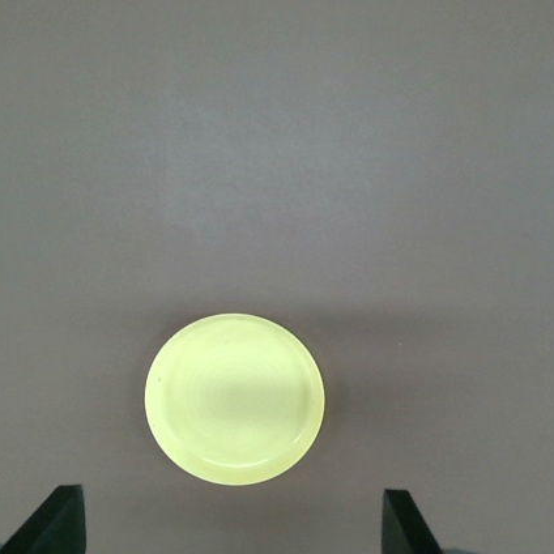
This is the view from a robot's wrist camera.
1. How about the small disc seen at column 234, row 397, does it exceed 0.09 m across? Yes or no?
yes
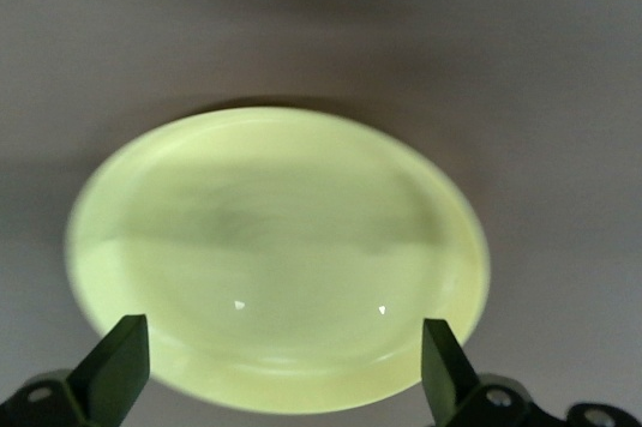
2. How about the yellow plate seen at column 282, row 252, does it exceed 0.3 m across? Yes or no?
no
